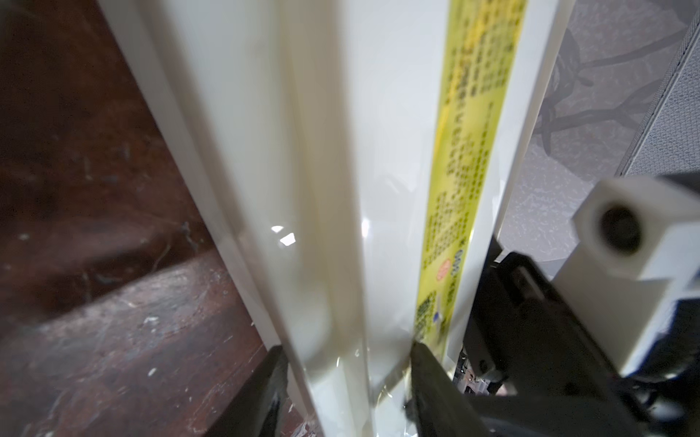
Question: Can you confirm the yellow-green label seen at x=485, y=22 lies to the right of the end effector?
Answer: yep

